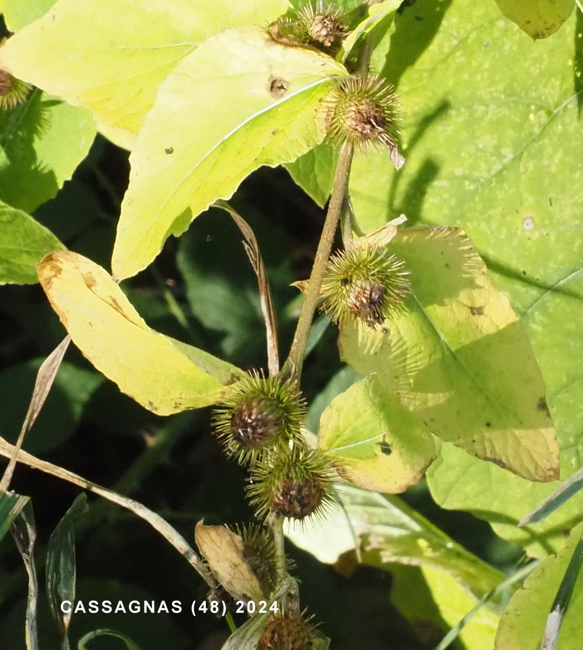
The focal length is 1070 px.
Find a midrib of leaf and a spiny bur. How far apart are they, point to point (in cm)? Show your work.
Midrib of leaf: pixel (231, 134), depth: about 25.8 cm
Spiny bur: pixel (364, 287), depth: about 26.8 cm
Gap in the image plane: about 4.9 cm
Depth gap = 26.8 - 25.8 = 1.0 cm
Straight-line distance = sqrt(gap in the image plane^2 + depth gap^2) = sqrt(4.9^2 + 1.0^2) = 5.0 cm
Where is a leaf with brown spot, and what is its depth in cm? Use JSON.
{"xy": [128, 339], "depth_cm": 26.5}
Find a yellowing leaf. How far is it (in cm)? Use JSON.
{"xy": [460, 357], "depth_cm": 28.4}
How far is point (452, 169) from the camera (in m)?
0.321
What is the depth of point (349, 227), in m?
0.288
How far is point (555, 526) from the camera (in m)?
0.344
